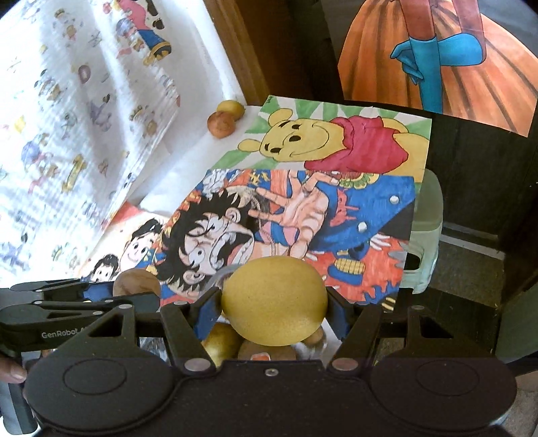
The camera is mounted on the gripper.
How far into the scene is the large yellow round fruit @ (273, 298), counting from the camera? A rough figure will do. Answer: 11 cm.
Confirm or deny: the large yellow round fruit @ (273, 298) is wider than 9 cm. Answer yes or no. Answer: No.
